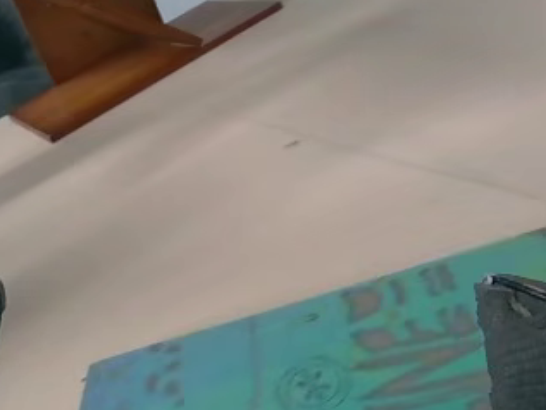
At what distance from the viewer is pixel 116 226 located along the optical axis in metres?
0.449

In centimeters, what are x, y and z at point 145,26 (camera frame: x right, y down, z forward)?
(-13.2, -18.4, 69.7)

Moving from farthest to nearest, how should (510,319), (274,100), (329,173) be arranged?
(274,100) > (329,173) > (510,319)

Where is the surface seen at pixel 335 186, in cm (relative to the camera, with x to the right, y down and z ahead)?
(3.4, -1.0, 40.0)

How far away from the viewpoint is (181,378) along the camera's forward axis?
0.866 feet

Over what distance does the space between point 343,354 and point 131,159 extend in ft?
1.100

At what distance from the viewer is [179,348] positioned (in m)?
0.280

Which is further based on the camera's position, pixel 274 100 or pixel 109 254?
pixel 274 100

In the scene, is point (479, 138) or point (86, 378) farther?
point (479, 138)

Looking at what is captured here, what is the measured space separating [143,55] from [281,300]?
495 millimetres

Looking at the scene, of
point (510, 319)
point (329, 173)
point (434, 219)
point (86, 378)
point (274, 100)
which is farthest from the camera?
point (274, 100)

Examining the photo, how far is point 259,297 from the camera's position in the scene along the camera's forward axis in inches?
13.20

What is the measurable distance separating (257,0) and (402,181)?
46.1 cm

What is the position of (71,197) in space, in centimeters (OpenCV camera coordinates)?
(-15.6, -0.6, 51.5)

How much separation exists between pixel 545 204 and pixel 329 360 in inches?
5.61

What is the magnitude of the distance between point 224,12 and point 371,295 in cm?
58.8

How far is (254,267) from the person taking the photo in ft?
1.172

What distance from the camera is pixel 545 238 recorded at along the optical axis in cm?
26.6

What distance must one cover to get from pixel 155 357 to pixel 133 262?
0.129 metres

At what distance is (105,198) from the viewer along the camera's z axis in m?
0.490

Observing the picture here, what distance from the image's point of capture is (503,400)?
96mm

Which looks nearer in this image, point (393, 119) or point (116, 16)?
point (393, 119)

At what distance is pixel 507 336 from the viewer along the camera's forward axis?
0.096 metres
